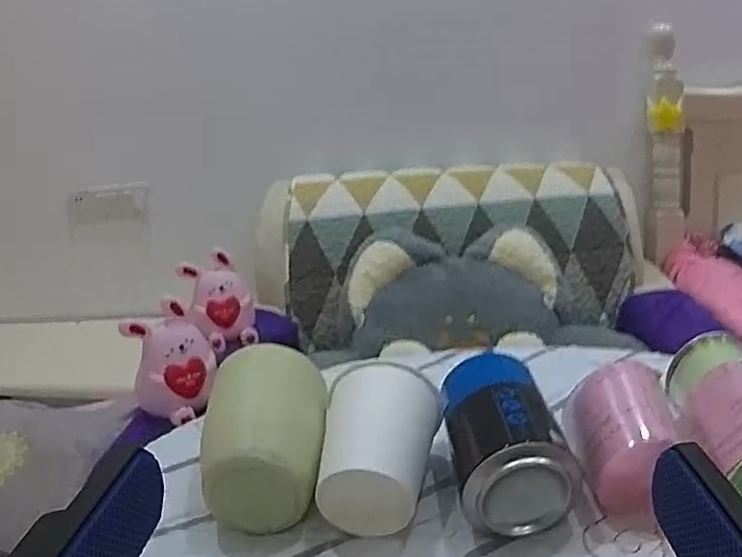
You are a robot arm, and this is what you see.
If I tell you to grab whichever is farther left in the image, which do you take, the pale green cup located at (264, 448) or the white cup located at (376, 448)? The pale green cup
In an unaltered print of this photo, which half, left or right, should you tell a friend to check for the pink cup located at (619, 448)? Right
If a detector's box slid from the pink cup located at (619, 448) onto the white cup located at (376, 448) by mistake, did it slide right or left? Left
